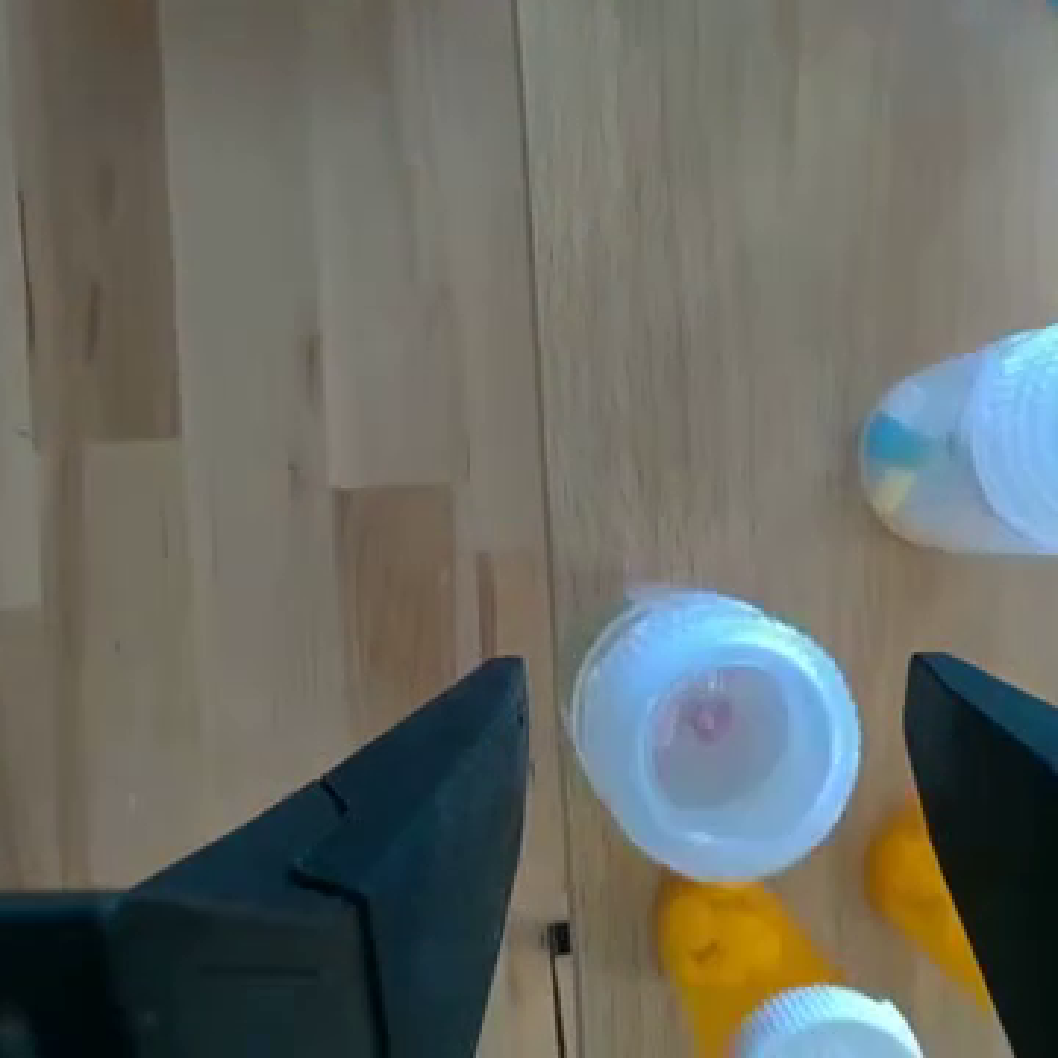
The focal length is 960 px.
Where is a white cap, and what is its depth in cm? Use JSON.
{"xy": [836, 1009], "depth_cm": 11.1}
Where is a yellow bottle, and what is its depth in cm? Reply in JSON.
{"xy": [906, 886], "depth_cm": 16.9}
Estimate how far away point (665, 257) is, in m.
0.171
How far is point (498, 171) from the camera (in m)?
0.311
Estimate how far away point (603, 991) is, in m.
0.167
